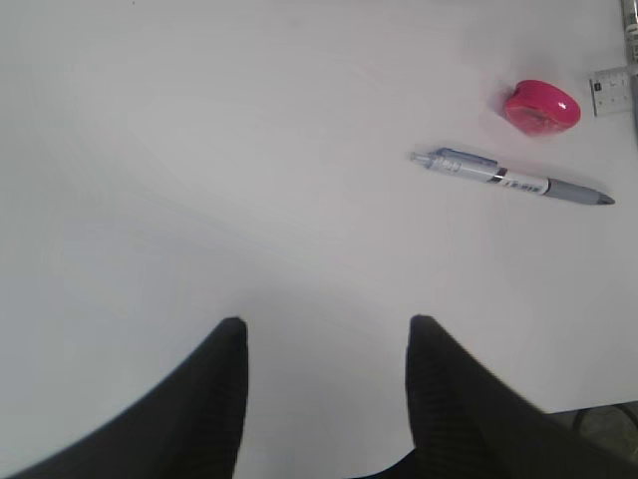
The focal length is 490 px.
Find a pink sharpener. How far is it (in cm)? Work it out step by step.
Position in the image: (541, 108)
Endpoints: (523, 131), (555, 86)
Span in pixels = sqrt((555 - 523)^2 + (131 - 86)^2) = 55 px
Physical span: about 3.6 cm
Depth = focal length * physical span / span in pixels = 490 * 3.6 / 55 = 32.1 cm
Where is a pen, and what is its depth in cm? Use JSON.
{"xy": [511, 179], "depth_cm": 31.8}
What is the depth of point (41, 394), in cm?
27.8
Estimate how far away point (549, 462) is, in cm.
6.4
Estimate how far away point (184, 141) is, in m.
0.284
